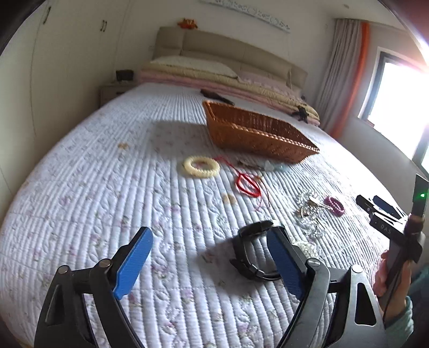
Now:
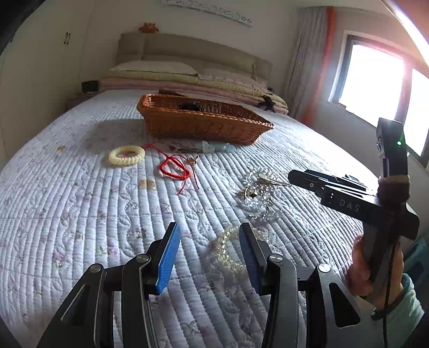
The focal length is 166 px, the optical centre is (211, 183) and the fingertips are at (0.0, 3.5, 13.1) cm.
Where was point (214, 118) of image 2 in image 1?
[276, 140]
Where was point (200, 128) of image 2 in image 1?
[261, 146]
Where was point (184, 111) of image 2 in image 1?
[253, 130]
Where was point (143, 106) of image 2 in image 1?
[214, 118]
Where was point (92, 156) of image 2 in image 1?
[164, 162]
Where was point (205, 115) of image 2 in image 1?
[269, 137]
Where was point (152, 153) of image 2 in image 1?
[223, 166]
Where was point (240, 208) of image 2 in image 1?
[298, 225]
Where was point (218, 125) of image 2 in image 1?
[277, 145]
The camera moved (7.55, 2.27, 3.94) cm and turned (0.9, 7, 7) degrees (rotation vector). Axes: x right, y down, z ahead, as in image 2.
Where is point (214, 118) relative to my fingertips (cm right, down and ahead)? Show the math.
In image 1: (276, 140)
Lens distortion: too large to triangulate
Estimated depth ≈ 27.9 cm
Right of the camera ≈ 0.6 cm
Down from the camera ≈ -11.5 cm
Offset = (right, down, depth) - fingertips = (0.6, -11.5, 27.9) - (0.0, 3.5, 13.1) = (0.6, -15.0, 14.8) cm
Between the fingers? no
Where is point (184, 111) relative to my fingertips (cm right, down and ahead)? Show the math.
In image 1: (253, 130)
Lens distortion: too large to triangulate
Estimated depth ≈ 26.0 cm
Right of the camera ≈ -4.5 cm
Down from the camera ≈ -12.2 cm
Offset = (right, down, depth) - fingertips = (-4.5, -12.2, 26.0) - (0.0, 3.5, 13.1) = (-4.5, -15.7, 12.9) cm
Between the fingers? no
